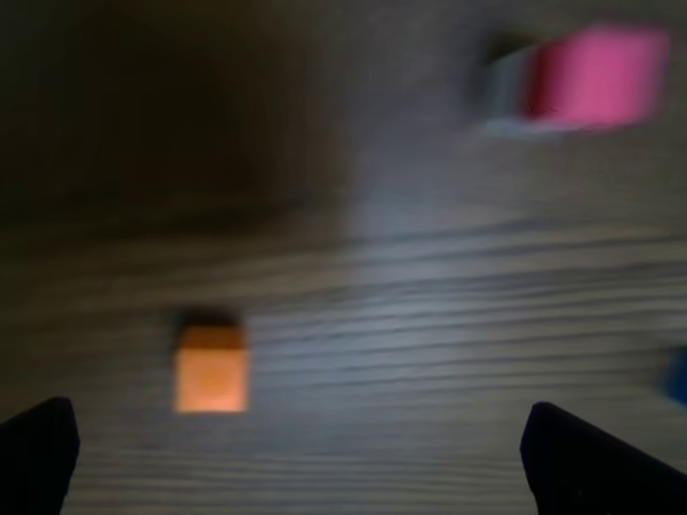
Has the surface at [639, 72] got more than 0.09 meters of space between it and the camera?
Yes.
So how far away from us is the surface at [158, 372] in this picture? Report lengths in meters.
Approximately 0.191 meters.
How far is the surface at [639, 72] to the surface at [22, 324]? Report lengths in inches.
Approximately 9.4 inches.
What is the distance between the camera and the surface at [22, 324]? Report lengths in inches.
Approximately 6.9 inches.
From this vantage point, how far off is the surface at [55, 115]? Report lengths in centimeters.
Approximately 16.3 centimeters.
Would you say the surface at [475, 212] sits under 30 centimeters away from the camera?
Yes.
